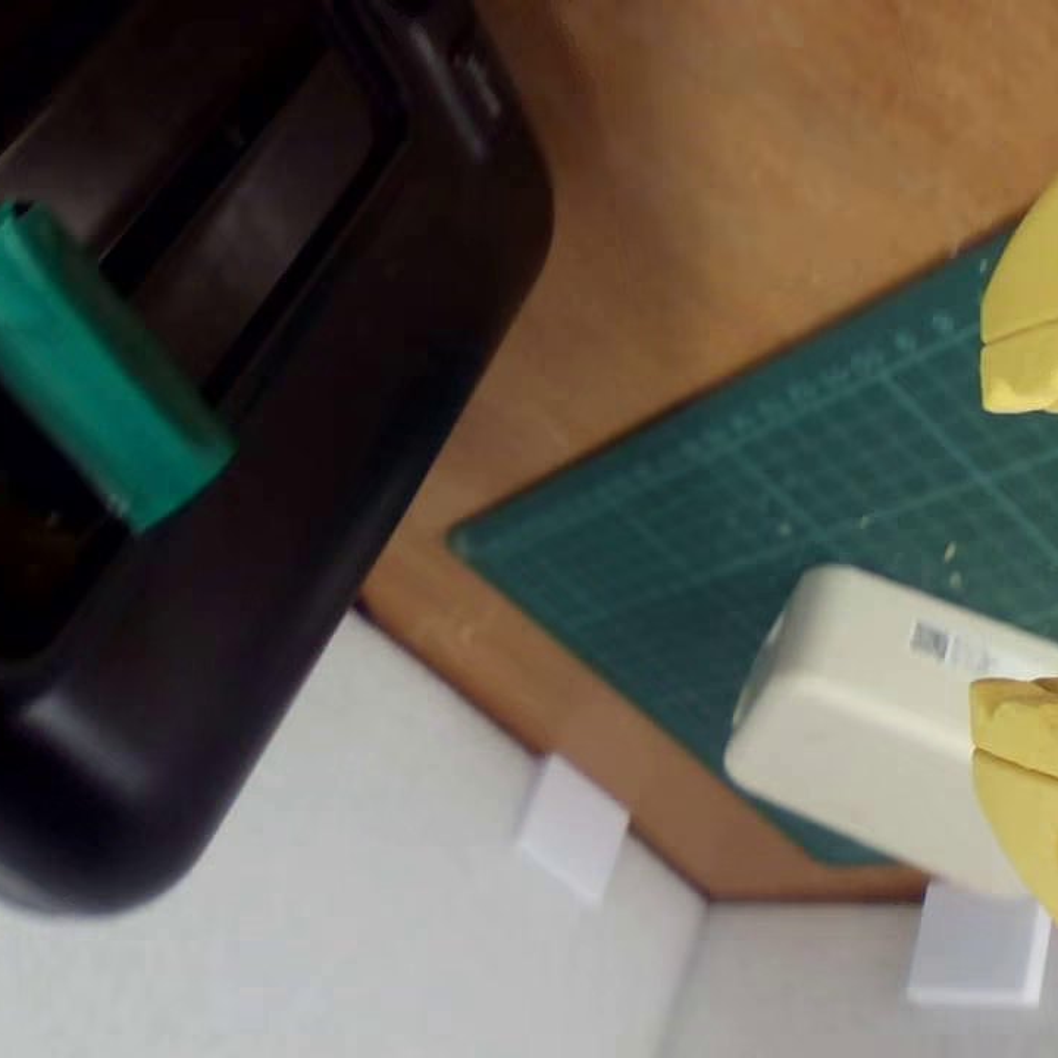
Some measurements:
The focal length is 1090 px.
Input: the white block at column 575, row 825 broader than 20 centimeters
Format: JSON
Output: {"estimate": false}
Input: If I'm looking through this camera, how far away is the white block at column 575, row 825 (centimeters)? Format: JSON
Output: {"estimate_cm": 78.3}
